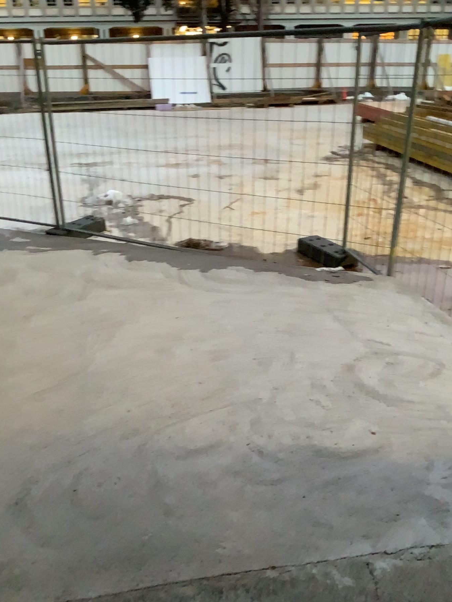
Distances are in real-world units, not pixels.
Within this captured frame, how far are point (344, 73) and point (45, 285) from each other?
268 cm

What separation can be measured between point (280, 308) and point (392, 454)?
1567mm

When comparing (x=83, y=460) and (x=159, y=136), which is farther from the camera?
(x=159, y=136)

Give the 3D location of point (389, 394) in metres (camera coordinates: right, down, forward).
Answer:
(0.76, 0.43, 2.49)

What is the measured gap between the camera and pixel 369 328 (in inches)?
125

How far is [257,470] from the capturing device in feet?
6.61

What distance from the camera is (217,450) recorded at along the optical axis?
2.14 metres

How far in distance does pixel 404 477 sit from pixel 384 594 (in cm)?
52

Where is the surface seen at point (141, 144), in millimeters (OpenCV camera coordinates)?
(-748, -1391, 4739)

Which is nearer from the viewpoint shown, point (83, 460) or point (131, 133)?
point (83, 460)

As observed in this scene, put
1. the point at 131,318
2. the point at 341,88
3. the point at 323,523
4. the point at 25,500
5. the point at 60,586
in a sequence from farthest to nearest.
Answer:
the point at 341,88 → the point at 131,318 → the point at 25,500 → the point at 323,523 → the point at 60,586

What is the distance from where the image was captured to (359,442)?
2.16 m

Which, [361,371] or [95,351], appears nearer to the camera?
[361,371]

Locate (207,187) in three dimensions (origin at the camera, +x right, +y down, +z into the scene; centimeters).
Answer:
(-16, -98, 459)

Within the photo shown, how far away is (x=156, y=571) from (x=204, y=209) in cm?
349

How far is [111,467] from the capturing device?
205cm

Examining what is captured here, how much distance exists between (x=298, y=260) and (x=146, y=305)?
1.41m

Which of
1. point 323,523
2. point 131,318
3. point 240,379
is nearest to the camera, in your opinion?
point 323,523

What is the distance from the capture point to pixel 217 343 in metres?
3.06

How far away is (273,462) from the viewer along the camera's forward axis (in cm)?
205

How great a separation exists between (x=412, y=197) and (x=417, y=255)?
1.30ft

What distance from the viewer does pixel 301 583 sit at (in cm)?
154

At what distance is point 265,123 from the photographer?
4.15 meters
